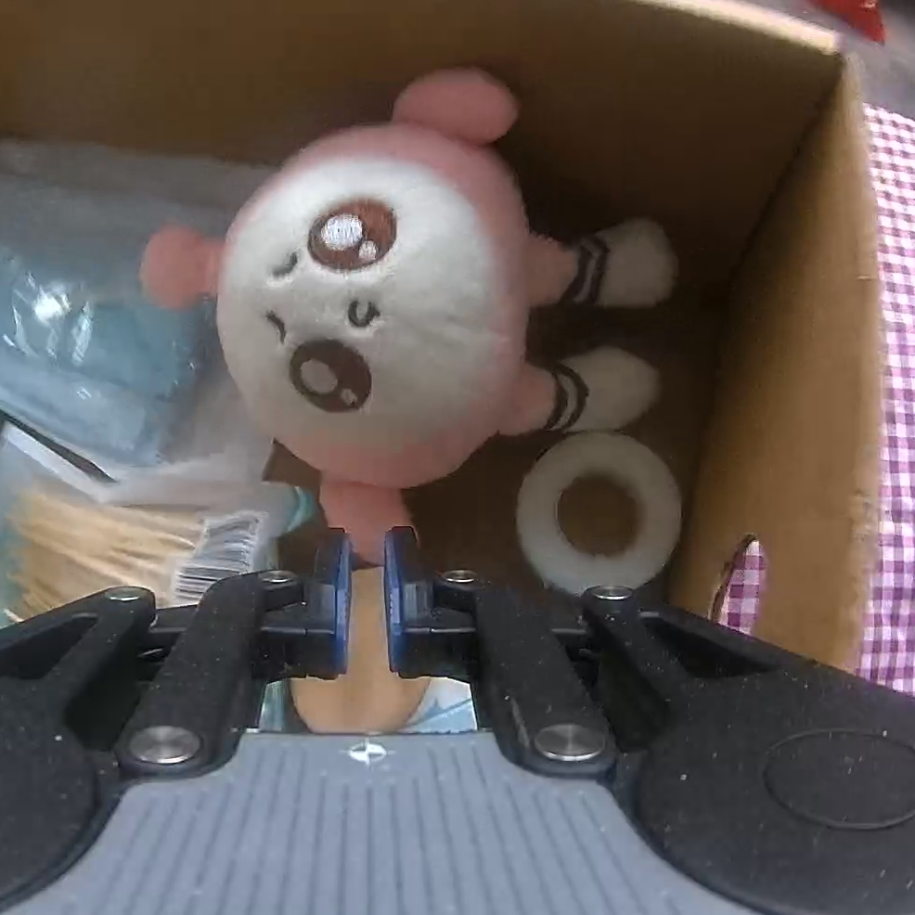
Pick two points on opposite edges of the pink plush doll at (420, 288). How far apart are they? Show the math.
Actual size ≈ 9.1 cm
Edge pixels: (330, 135), (505, 433)
Size in pixels = √((505 - 330)² + (433 - 135)²) = 346 px
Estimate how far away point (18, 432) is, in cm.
22.8
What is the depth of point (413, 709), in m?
0.17
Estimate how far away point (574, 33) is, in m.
0.14
